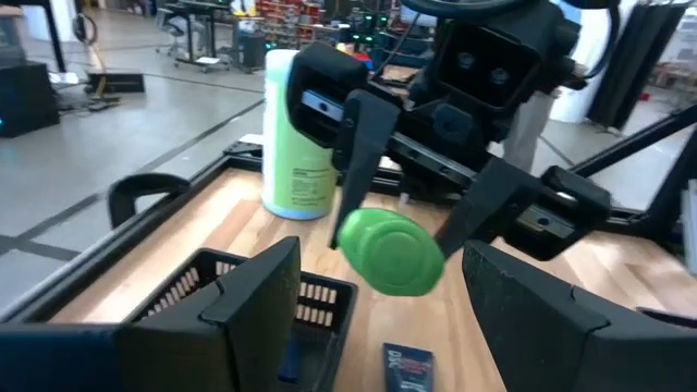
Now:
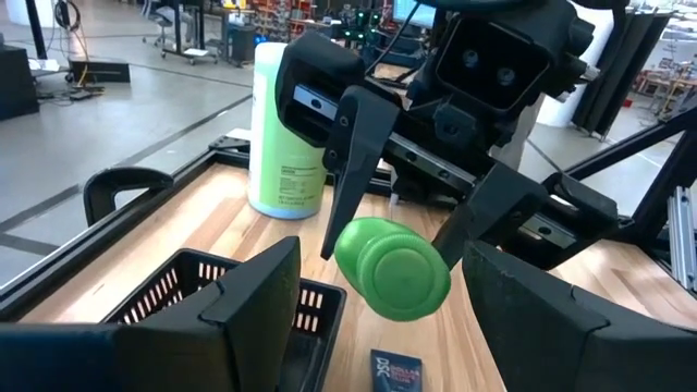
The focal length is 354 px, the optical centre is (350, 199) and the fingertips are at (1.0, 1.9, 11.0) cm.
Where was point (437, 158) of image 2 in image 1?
[438, 155]
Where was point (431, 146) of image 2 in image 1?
[432, 144]
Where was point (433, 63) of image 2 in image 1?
[432, 66]
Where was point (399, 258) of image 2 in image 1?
[392, 240]
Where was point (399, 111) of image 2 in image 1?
[400, 112]
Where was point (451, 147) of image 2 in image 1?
[450, 144]
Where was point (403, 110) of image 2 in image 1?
[404, 111]
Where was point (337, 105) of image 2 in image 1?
[342, 107]
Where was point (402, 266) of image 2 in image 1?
[395, 247]
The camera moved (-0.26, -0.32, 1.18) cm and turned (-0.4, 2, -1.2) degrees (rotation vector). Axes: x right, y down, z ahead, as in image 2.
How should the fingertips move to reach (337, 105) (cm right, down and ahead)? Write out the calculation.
Match in image 1: (342, 107)
Lens distortion: small
With the camera's turn undone = (342, 107) rotated by (0.4, -2, 1.2) degrees = (332, 104)
Parallax in x = 332 - 337 = -5 px, too small to triangulate
Estimated depth ≈ 19.7 cm
Right of the camera = (x - centre x) × depth / focal length = (337 - 350) × 19.7 / 354 = -0.7 cm
Down from the camera = (y - centre y) × depth / focal length = (105 - 199) × 19.7 / 354 = -5.2 cm
From the fingertips = (right, down, depth) - fingertips = (-0.7, -5.2, 19.7) - (1.0, 1.9, 11.0) = (-1.7, -7.1, 8.7) cm
Would closing now pinch that exact spot? no
